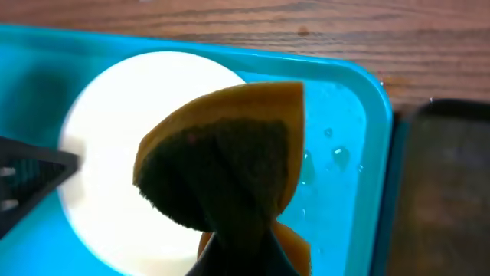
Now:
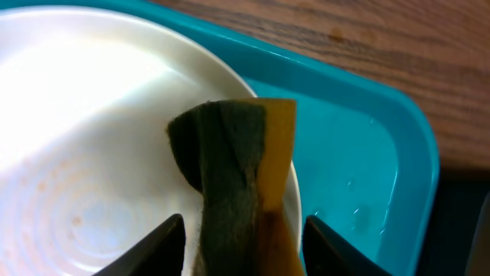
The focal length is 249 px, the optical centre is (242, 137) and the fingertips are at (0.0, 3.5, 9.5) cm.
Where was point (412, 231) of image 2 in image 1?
[377, 161]
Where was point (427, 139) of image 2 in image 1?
[379, 91]
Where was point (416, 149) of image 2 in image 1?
[374, 100]
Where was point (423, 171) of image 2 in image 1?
[381, 115]
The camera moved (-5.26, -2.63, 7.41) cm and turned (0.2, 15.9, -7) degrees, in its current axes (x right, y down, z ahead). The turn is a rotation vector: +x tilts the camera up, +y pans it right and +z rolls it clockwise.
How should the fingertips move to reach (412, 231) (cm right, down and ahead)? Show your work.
Match in image 1: (377, 161)
Lens distortion: small
With the camera's turn undone = (377, 161) rotated by (-0.2, -15.9, 7) degrees = (294, 170)
Shift in x = 294 - 412 = -118 px
Pixels from centre = 294 - 242 = 52 px
Depth = (focal length × move right - pixels from centre × move ahead) / shift = (249 × (-5.26) - 52 × 7.41) / (-118) = (-1309.74 - 385.32) / (-118) = -1695.06 / (-118) = 14.4 cm
Right of the camera = (x - centre x) × depth / focal length = (412 - 242) × 14.4 / 249 = 9.8 cm
Down from the camera = (y - centre y) × depth / focal length = (231 - 137) × 14.4 / 249 = 5.4 cm
Offset = (right, down, depth) - fingertips = (9.8, 5.4, 14.4) - (0.0, 3.5, 9.5) = (9.8, 1.9, 4.9) cm
Is that point where the fingertips would close? no
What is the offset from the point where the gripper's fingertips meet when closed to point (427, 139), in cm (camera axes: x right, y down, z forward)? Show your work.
Match in image 1: (379, 91)
Lens distortion: small
With the camera's turn undone = (379, 91) rotated by (-0.2, -15.9, 7) degrees = (303, 108)
Shift in x = 303 - 427 = -124 px
Pixels from centre = 303 - 242 = 61 px
Depth = (focal length × move right - pixels from centre × move ahead) / shift = (249 × (-5.26) - 61 × 7.41) / (-124) = (-1309.74 - 452.01) / (-124) = -1761.75 / (-124) = 14.2 cm
Right of the camera ≈ 10.7 cm
Down from the camera ≈ 0.1 cm
Offset = (right, down, depth) - fingertips = (10.7, 0.1, 14.2) - (0.0, 3.5, 9.5) = (10.7, -3.4, 4.7) cm
Is that point where the fingertips would close? no
